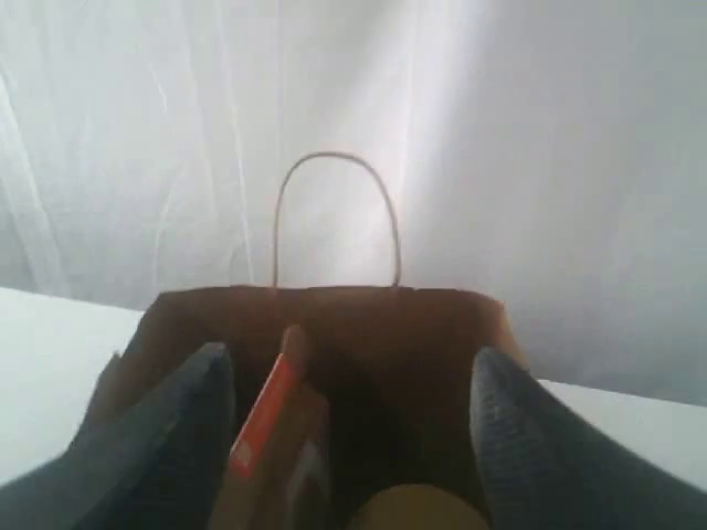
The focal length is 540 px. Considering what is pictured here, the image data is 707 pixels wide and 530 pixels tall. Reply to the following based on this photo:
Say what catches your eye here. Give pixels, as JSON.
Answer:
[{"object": "bag", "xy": [331, 319]}]

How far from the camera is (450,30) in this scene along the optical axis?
53.4 cm

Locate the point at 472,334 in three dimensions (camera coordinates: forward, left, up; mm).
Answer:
(332, -73, -57)

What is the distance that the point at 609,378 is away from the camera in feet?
2.287

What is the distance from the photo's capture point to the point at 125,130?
697 millimetres

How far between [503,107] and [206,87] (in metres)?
0.336

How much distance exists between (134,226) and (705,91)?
2.303 ft

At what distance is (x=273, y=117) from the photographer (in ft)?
2.084

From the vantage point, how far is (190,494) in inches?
3.62

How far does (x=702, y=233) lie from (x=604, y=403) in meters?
0.208

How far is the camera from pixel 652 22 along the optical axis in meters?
0.483

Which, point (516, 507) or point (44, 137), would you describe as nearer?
point (516, 507)

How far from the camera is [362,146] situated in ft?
2.047

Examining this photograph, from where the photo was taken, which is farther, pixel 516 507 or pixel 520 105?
pixel 520 105

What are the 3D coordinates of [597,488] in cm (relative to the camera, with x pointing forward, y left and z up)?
(6.8, -3.0, -3.1)

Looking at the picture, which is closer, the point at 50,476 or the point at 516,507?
the point at 50,476

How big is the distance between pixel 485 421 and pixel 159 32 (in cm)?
62.1

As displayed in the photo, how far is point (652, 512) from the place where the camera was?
6.2 centimetres
